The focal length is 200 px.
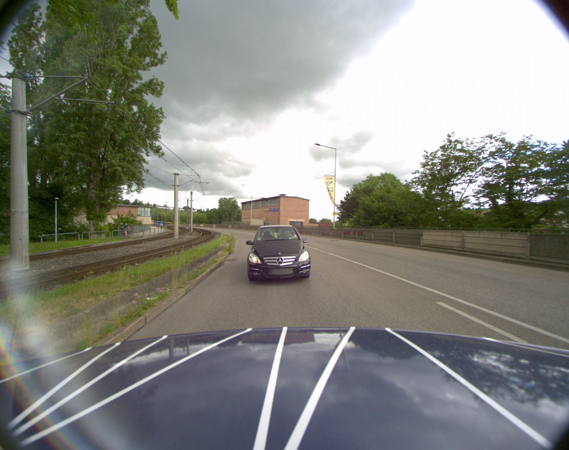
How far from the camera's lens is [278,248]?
5.78 m

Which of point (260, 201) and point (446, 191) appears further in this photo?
point (260, 201)

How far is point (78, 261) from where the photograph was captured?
30.3ft

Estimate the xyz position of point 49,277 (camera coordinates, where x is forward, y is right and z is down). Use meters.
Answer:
(6.48, -7.65, 1.63)

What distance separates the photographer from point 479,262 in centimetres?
776

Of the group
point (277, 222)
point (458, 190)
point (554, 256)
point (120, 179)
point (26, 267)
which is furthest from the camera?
point (277, 222)

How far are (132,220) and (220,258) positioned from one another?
3162cm

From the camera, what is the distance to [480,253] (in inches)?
324

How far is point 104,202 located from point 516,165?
3291 centimetres

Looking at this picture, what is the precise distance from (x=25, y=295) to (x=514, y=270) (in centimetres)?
1381

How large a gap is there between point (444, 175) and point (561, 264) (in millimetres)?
12715

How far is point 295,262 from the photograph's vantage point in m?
5.18

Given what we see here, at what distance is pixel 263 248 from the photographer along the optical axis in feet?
19.1

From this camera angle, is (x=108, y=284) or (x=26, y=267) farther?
(x=26, y=267)

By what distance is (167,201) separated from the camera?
7868cm

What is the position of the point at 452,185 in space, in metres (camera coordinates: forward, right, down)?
(15.90, 13.31, -3.33)

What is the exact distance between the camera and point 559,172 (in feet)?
35.7

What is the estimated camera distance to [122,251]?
1226 centimetres

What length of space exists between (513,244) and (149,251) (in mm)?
18021

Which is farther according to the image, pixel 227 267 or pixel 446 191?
pixel 446 191

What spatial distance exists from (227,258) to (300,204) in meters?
47.5

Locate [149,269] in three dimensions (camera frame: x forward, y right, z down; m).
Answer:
(6.36, -4.34, 1.34)

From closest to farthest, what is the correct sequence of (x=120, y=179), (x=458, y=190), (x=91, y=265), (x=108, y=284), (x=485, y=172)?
(x=108, y=284) → (x=91, y=265) → (x=485, y=172) → (x=458, y=190) → (x=120, y=179)
